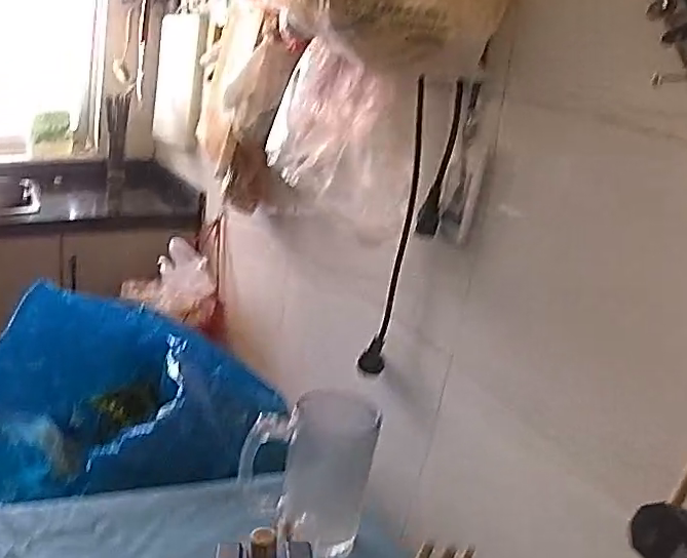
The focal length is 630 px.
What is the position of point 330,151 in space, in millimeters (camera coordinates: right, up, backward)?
(-14, 155, -752)

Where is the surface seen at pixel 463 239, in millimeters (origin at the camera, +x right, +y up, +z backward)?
(132, 46, -689)

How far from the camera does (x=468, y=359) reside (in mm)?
685

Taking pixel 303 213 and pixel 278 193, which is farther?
pixel 278 193

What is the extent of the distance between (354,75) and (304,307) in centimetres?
42.9

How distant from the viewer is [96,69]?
5.900 feet

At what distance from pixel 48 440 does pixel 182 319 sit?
0.56m

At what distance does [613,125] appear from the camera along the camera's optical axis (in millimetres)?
509

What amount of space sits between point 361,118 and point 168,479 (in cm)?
48.9

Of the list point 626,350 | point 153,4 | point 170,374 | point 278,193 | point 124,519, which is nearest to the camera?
point 626,350

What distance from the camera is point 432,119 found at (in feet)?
2.35

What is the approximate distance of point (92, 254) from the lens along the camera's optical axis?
1423mm

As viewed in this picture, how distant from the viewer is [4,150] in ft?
5.87

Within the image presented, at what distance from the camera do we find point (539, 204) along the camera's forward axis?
23.29 inches

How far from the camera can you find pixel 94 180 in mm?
1795

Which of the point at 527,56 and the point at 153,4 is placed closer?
the point at 527,56

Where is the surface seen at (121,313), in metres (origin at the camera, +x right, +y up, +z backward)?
(-0.309, -0.043, -0.846)

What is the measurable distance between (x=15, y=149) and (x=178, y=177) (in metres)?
0.61

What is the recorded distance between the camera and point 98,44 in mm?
1768

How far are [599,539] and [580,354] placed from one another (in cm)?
17.0

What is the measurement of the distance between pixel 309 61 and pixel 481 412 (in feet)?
1.44

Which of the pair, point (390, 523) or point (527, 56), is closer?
point (527, 56)

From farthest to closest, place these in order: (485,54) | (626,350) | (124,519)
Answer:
(485,54)
(124,519)
(626,350)
